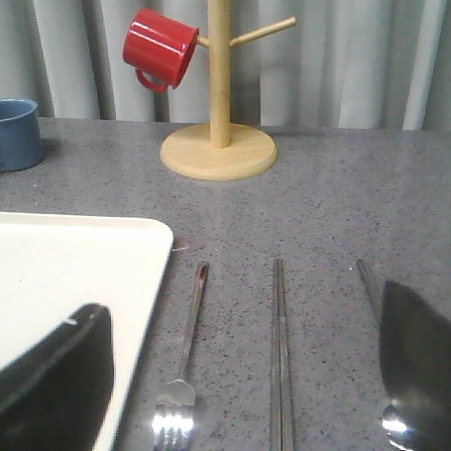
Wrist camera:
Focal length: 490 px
### Estimate the left/right move needed to align the gripper with the fork near (173, 420). Roughly is fine. Write numbers in words.
left: five centimetres

### Wrist camera view: which way, up or down, to aim the gripper at the fork near (173, 420)?
down

### Determine the axial distance between the fingertips and the fork near (173, 420). Roughly is fine. Write numbers in words.
fourteen centimetres

